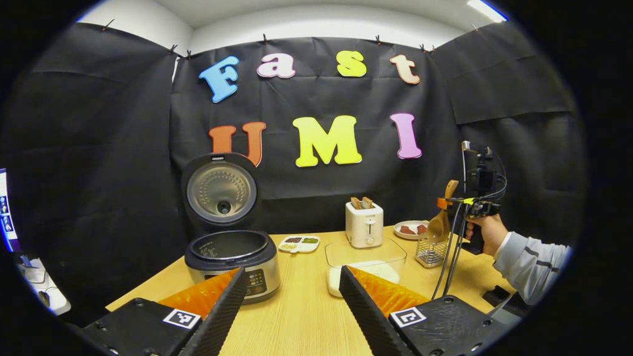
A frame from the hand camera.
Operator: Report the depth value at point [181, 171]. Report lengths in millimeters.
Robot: 912mm
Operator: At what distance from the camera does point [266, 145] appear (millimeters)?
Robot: 997mm
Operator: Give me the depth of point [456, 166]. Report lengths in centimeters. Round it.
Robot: 104cm
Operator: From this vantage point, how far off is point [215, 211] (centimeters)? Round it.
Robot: 51cm
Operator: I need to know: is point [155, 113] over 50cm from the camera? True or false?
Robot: true
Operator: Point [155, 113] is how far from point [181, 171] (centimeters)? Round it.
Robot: 42cm
